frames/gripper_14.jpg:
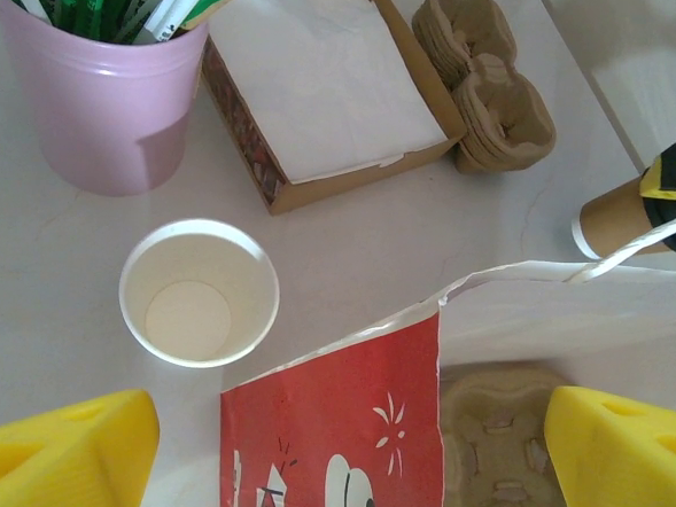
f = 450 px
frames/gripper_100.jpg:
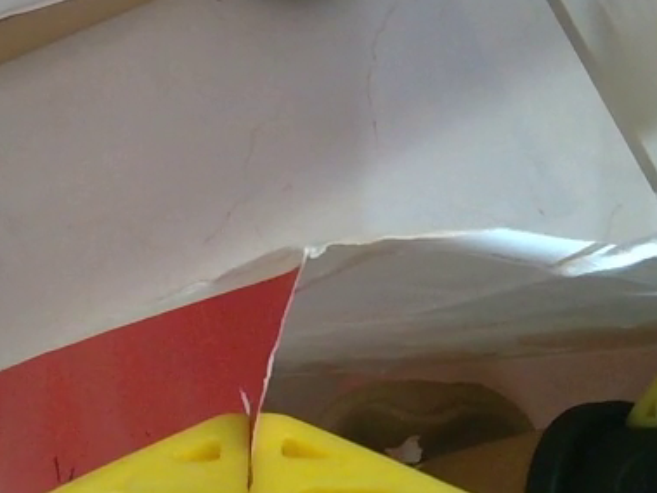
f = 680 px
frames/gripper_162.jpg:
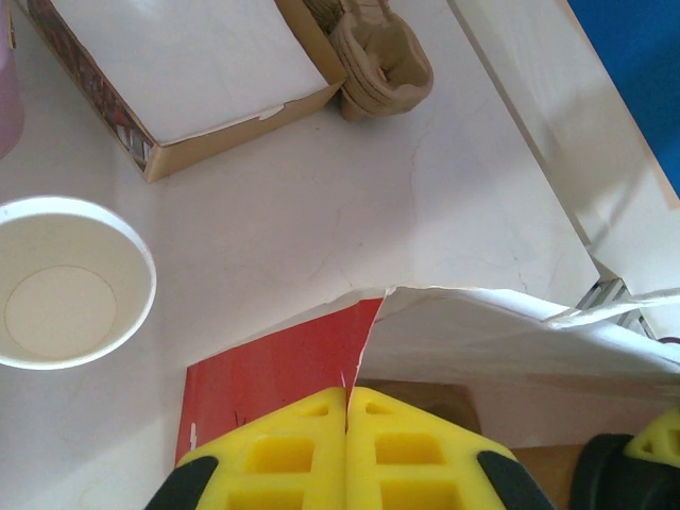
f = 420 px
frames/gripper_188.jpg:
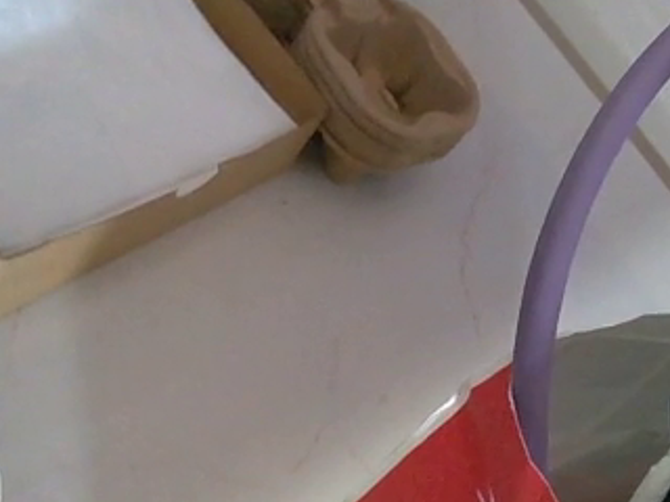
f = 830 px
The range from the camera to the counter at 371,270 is 50.1 cm.
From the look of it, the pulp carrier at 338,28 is 50.1 cm from the camera.
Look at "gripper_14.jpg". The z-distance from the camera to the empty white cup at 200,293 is 34.6 cm.
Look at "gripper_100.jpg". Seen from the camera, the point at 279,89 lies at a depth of 44.5 cm.
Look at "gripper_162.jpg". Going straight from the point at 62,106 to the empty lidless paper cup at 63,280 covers 13.9 cm.
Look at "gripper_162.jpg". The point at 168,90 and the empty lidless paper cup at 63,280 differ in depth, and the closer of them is the empty lidless paper cup at 63,280.
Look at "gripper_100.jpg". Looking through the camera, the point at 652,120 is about 73.4 cm away.
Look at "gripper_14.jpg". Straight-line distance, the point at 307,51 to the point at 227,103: 10.2 cm.
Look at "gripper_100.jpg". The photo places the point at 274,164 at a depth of 42.6 cm.
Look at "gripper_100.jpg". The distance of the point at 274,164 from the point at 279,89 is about 5.5 cm.
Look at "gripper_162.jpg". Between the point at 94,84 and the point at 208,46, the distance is 10.7 cm.
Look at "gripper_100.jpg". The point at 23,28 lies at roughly 30.6 cm from the camera.
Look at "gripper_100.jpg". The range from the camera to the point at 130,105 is 37.3 cm.
